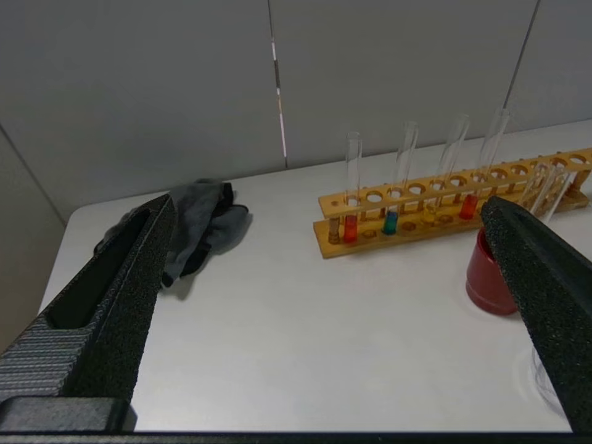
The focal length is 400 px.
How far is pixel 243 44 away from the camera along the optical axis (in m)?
0.558

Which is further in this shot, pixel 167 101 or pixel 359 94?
pixel 359 94

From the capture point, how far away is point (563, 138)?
26.93 inches

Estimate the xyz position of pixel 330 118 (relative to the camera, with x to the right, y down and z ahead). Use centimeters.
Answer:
(5.8, -17.4, 66.8)

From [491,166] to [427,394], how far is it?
1.002ft

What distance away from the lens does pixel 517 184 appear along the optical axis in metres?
0.568

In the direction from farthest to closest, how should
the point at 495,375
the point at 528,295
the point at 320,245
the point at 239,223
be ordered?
the point at 239,223, the point at 320,245, the point at 495,375, the point at 528,295

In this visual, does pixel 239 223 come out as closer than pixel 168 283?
No

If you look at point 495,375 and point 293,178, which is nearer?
point 495,375

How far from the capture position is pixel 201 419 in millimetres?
413

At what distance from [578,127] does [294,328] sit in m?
0.629

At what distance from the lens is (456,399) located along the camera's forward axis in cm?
40.7

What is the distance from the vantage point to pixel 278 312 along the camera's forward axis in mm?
492

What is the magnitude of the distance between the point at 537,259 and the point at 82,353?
0.329 ft

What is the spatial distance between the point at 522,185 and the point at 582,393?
56.7cm

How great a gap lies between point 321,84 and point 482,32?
256mm

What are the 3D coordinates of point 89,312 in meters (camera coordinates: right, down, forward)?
(-0.042, 0.018, 0.080)

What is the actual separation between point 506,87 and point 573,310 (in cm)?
71.1

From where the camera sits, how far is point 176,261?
1.703ft

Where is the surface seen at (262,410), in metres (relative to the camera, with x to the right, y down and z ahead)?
(-0.035, 0.196, 0.414)

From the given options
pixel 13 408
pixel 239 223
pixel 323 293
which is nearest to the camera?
pixel 13 408

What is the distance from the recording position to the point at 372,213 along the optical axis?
0.579m

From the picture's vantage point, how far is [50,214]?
0.714 meters
